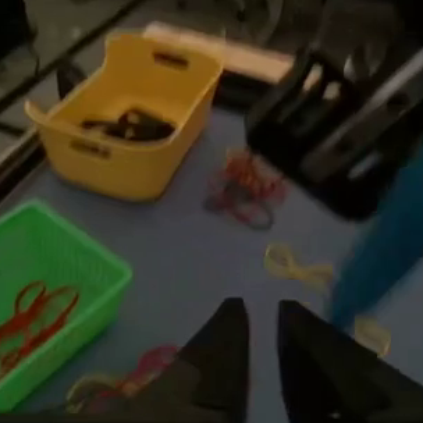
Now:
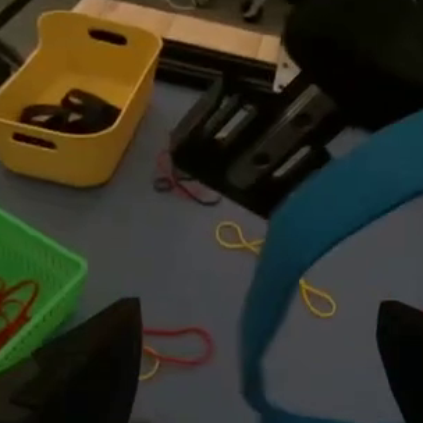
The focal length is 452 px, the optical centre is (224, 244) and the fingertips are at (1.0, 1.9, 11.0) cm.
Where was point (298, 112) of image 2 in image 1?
[395, 91]
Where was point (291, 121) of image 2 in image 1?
[386, 103]
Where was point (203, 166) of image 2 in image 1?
[276, 156]
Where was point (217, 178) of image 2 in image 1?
[290, 171]
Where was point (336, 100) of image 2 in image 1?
out of view
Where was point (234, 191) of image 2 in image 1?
[309, 184]
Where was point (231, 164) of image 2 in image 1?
[306, 157]
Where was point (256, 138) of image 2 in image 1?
[336, 127]
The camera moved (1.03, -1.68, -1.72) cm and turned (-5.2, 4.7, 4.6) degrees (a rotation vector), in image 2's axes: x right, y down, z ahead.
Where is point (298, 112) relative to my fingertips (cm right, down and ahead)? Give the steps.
In image 1: (395, 91)
Lens distortion: small
With the camera's turn undone = (395, 91) rotated by (5.2, -4.7, -4.6) degrees = (345, 36)
Shift in y = 36 - 112 = -76 px
Pixels from centre = 36 - 244 = -208 px
Depth = (focal length * move down - pixels from centre * move ahead) / shift = (452 * (-1.68) - (-208) * (-1.72)) / (-76) = (-759.36 - 357.76) / (-76) = -1117.12 / (-76) = 14.7 cm
Right of the camera = (x - centre x) * depth / focal length = (298 - 224) * 14.7 / 452 = 2.4 cm
Down from the camera = (y - centre y) * depth / focal length = (112 - 244) * 14.7 / 452 = -4.3 cm
From the fingertips = (right, down, depth) - fingertips = (2.4, -4.3, 14.7) - (1.0, 1.9, 11.0) = (1.4, -6.2, 3.7) cm
Would closing now pinch that exact spot? no
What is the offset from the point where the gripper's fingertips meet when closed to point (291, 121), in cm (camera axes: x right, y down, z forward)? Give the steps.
In image 1: (386, 103)
Lens distortion: small
With the camera's turn undone = (386, 103) rotated by (5.2, -4.7, -4.6) degrees = (337, 49)
Shift in y = 49 - 121 = -72 px
Pixels from centre = 49 - 244 = -195 px
Depth = (focal length * move down - pixels from centre * move ahead) / shift = (452 * (-1.68) - (-195) * (-1.72)) / (-72) = (-759.36 - 335.4) / (-72) = -1094.76 / (-72) = 15.2 cm
Right of the camera = (x - centre x) * depth / focal length = (291 - 224) * 15.2 / 452 = 2.3 cm
Down from the camera = (y - centre y) * depth / focal length = (121 - 244) * 15.2 / 452 = -4.1 cm
From the fingertips = (right, down, depth) - fingertips = (2.3, -4.1, 15.2) - (1.0, 1.9, 11.0) = (1.3, -6.0, 4.2) cm
Would closing now pinch that exact spot? no
